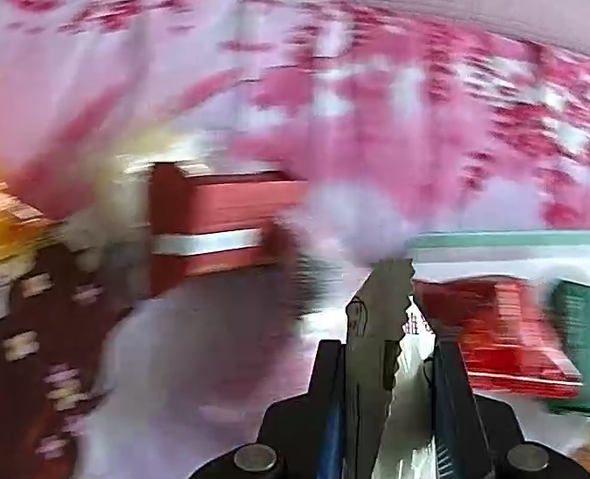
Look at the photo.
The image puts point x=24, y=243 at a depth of 0.24 meters.
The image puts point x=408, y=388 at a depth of 0.11 meters.
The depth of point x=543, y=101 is 0.36 meters.
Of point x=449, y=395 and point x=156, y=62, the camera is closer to point x=449, y=395.
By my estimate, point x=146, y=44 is 0.31 meters from the camera.
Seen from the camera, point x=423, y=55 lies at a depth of 0.35 meters.
